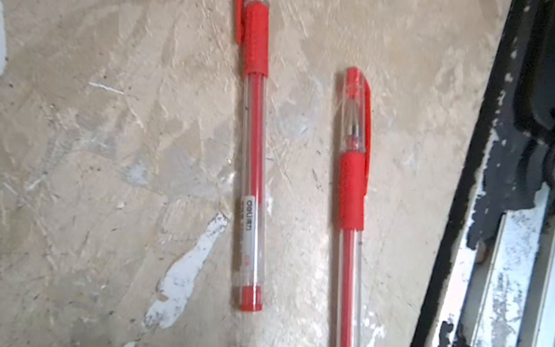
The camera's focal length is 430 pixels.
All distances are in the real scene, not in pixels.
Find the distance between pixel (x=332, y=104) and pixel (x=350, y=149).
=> About 2.3cm.
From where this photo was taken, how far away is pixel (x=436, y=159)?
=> About 19.5cm.
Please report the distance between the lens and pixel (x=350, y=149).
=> About 17.5cm.
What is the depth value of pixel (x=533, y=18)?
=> About 23.1cm.
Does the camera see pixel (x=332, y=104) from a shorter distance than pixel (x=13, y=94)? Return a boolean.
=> False
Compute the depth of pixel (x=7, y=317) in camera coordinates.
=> About 13.8cm.
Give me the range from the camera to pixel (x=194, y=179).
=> About 16.3cm.
